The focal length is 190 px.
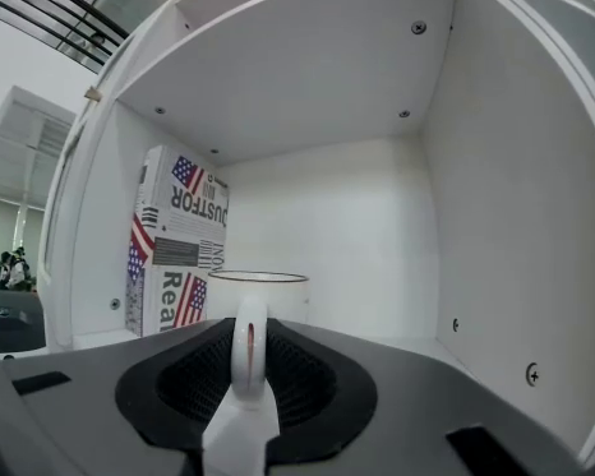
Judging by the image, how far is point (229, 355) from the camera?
0.309 ft

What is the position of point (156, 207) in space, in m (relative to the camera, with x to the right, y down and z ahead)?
(-0.179, -0.037, 0.203)

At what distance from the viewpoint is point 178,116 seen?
21.3 cm

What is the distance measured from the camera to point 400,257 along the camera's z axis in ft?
0.909

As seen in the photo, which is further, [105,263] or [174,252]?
[174,252]

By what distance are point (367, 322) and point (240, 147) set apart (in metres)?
0.355

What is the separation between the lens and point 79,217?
0.131 meters

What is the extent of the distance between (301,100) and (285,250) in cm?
22.8

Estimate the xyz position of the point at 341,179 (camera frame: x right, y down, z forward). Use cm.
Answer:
(7.4, -9.5, 31.2)

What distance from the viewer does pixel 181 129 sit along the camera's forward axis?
24.1cm

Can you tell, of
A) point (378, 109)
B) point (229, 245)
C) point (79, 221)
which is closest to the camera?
point (79, 221)

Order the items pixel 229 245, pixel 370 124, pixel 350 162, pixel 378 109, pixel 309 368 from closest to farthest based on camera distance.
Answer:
pixel 309 368, pixel 378 109, pixel 370 124, pixel 350 162, pixel 229 245

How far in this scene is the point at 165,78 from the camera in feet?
0.477

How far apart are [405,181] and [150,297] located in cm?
39.6

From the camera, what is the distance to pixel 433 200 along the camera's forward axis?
267 mm

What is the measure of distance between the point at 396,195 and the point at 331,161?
11.9 centimetres

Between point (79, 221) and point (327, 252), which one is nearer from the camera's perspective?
point (79, 221)

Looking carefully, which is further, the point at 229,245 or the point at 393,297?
the point at 229,245

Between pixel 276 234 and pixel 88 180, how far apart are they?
286mm

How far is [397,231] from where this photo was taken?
0.282 meters

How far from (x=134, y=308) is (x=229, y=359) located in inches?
7.29

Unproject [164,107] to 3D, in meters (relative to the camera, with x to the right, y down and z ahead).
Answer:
(-0.176, -0.180, 0.189)

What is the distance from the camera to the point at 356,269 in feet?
0.959
